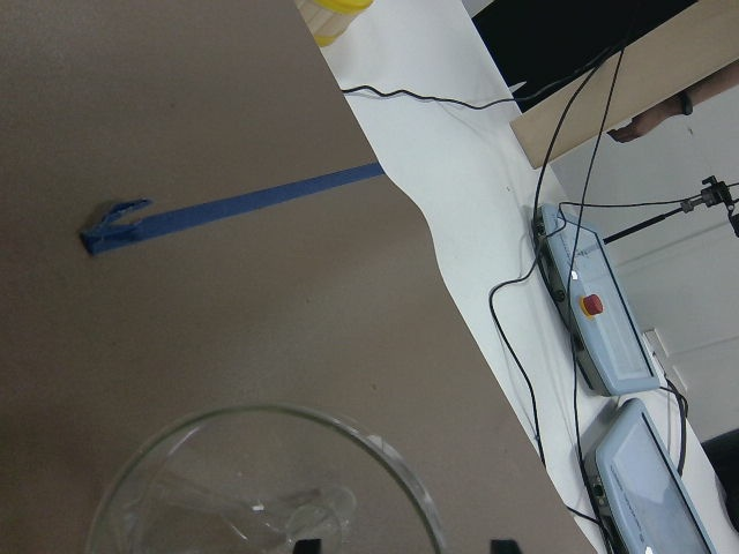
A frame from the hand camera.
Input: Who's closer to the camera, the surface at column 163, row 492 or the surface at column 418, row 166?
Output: The surface at column 163, row 492.
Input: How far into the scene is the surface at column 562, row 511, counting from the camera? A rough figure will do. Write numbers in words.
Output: Thirty-eight centimetres.
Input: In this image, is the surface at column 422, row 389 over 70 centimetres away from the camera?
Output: No.
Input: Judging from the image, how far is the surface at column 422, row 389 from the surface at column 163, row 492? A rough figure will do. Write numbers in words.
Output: Seventeen centimetres.
